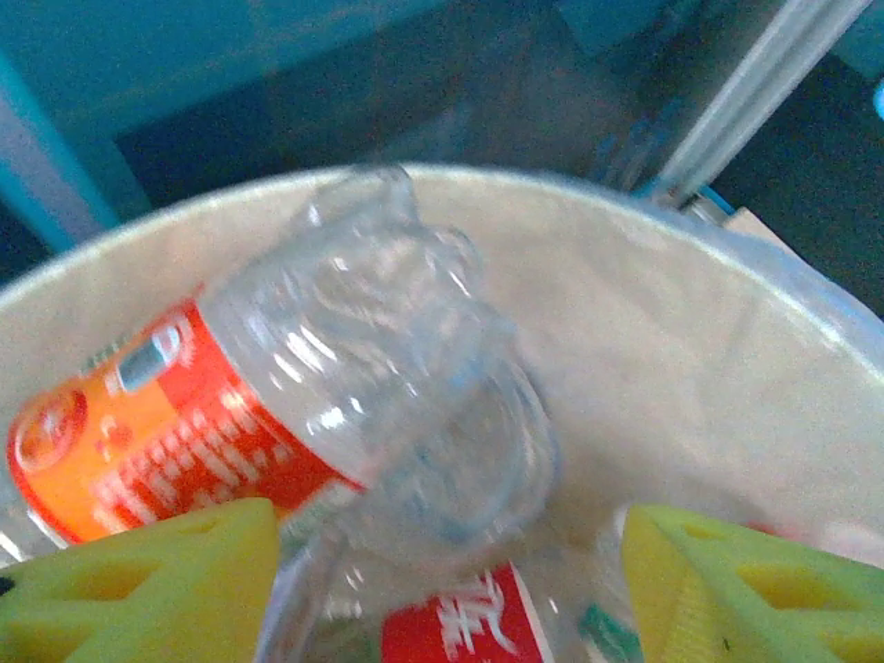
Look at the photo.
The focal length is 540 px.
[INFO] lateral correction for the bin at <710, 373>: right
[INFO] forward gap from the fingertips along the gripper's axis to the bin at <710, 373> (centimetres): 7.8
